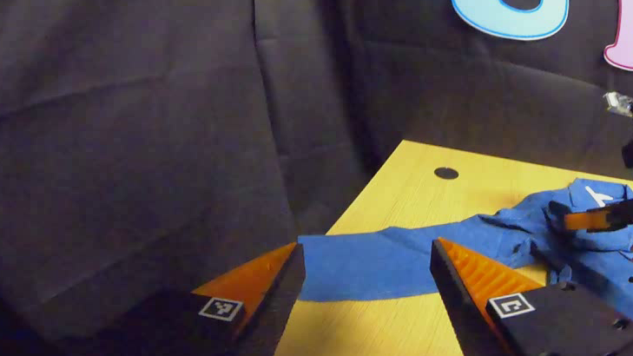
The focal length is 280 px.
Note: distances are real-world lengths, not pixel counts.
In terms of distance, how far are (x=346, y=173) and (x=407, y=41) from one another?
0.527 meters

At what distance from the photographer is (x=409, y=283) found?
32.4 centimetres

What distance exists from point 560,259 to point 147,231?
0.772 meters

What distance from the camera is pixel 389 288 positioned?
321mm

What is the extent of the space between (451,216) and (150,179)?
0.600 meters

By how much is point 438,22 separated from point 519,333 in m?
0.661

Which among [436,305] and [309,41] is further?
[309,41]

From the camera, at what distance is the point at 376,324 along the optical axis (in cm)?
27.7

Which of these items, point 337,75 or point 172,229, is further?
point 337,75

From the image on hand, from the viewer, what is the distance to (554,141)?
49.8 cm

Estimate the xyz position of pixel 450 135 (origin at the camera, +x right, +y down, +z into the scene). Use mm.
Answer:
(347, -123, 655)

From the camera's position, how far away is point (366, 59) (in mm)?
642

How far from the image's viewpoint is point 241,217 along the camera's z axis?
0.754m

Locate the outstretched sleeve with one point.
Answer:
(372,260)

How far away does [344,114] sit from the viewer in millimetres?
801

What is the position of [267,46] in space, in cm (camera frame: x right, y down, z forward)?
(-14.1, -37.5, 63.5)

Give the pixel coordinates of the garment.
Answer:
[580, 251]

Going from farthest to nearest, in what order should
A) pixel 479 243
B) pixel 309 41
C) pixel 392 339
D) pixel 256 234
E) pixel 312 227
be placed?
pixel 312 227 > pixel 256 234 > pixel 309 41 > pixel 479 243 > pixel 392 339

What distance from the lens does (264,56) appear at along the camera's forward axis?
25.45 inches
